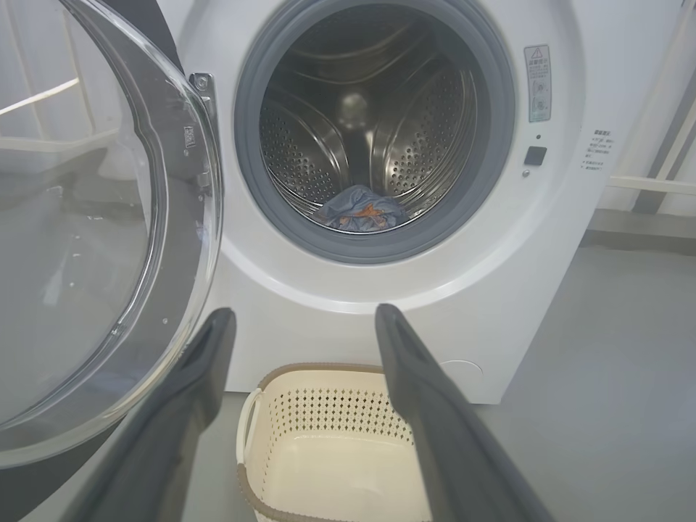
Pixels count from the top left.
**Check whether the distance from the camera to the spot at pixel x=565, y=399 is below 30 centimeters.
a) No b) Yes**
a

**depth check: the spot at pixel x=694, y=64 vs the spot at pixel x=357, y=491, which is farther
a) the spot at pixel x=694, y=64 b) the spot at pixel x=357, y=491**
a

**Determine the distance from the spot at pixel x=565, y=399 to the spot at pixel x=400, y=295.
a) 41.9 centimeters b) 25.0 centimeters c) 14.9 centimeters**
a

**Range to the spot at pixel x=400, y=295?
a) 216.0 centimeters b) 440.6 centimeters c) 51.9 centimeters d) 105.9 centimeters**
c

**what's the real distance the spot at pixel x=506, y=338 to the spot at pixel x=357, y=491
a) 30.9 centimeters b) 65.7 centimeters**
a

**In this photo, does the spot at pixel x=384, y=235 lie less than 24 centimeters from the point the shot was taken from?
a) No b) Yes**
a

